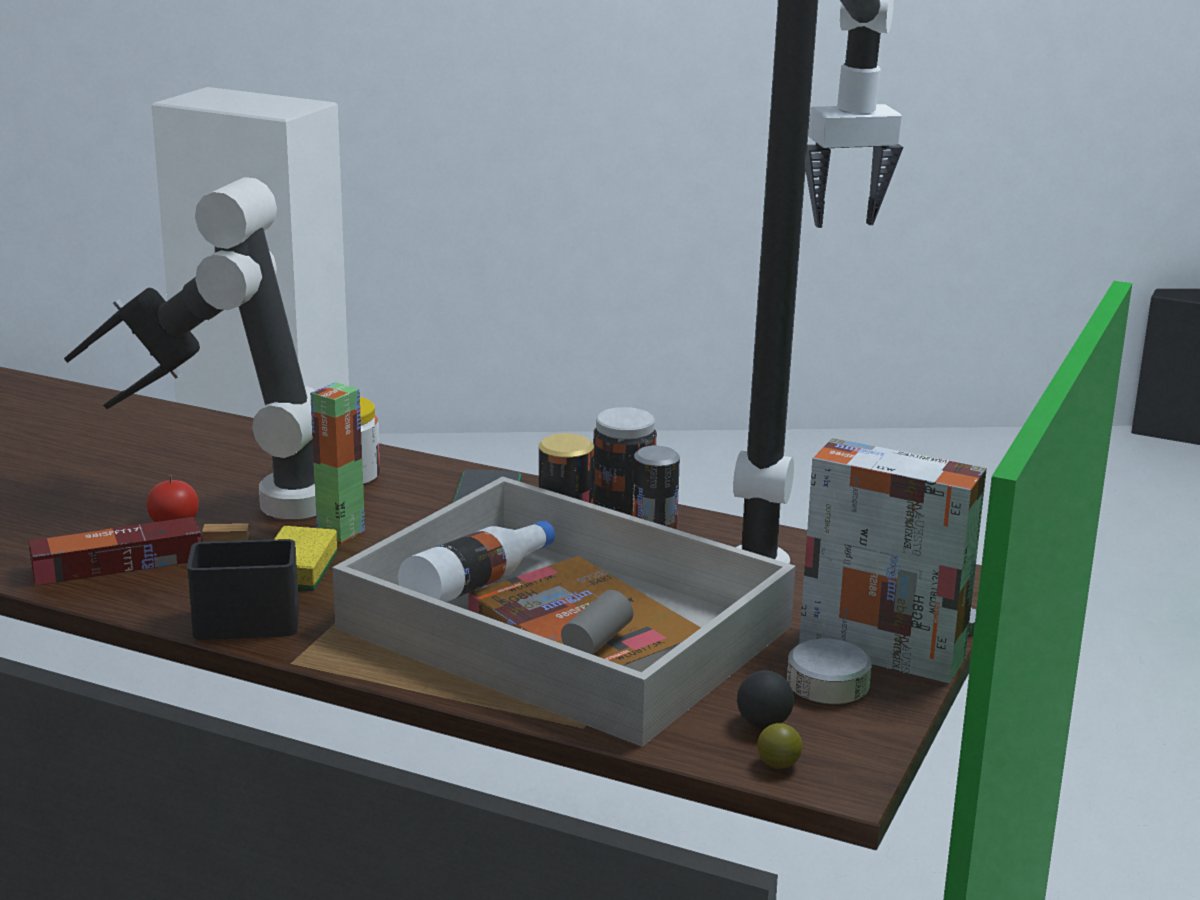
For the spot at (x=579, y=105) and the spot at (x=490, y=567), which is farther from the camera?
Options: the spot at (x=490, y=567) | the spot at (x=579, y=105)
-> the spot at (x=579, y=105)
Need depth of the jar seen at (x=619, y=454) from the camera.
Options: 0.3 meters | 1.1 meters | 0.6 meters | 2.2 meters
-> 2.2 meters
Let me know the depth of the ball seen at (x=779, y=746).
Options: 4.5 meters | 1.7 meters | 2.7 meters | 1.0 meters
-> 1.7 meters
